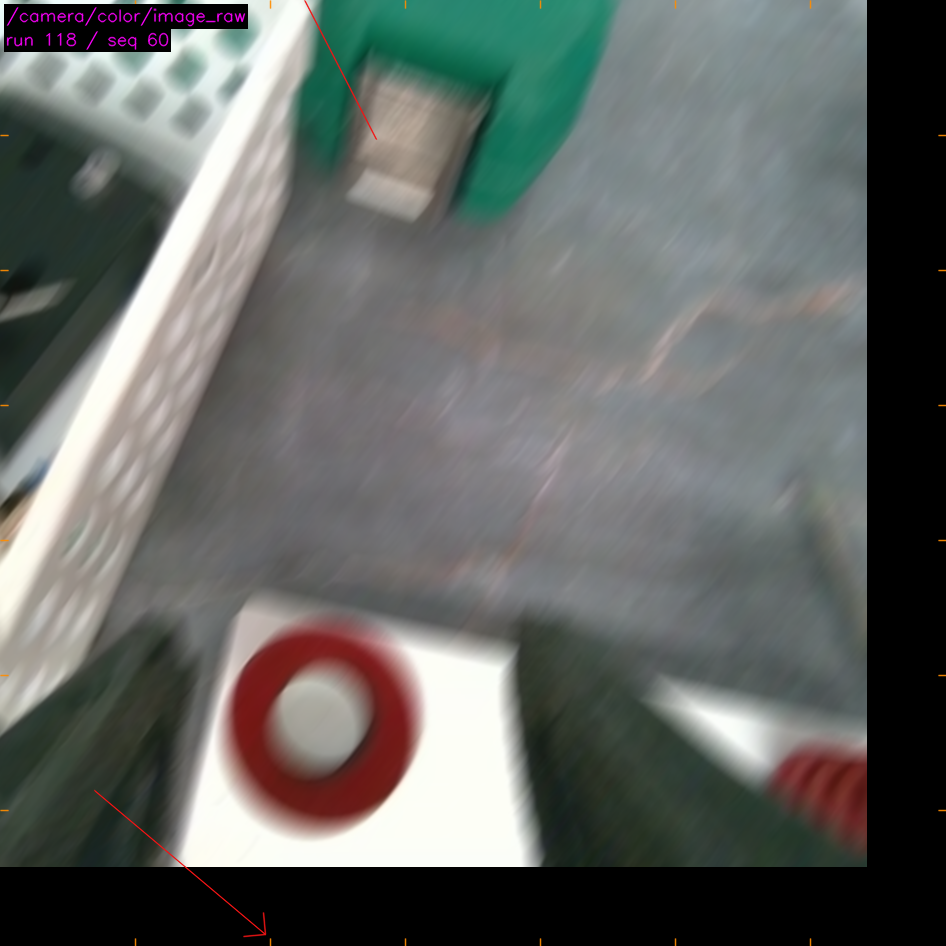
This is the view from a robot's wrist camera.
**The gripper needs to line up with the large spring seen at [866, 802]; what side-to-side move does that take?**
Right: 0.098 metres

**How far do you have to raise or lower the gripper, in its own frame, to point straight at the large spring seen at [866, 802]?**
Down: 0.051 metres

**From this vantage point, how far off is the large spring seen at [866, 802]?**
0.137 metres

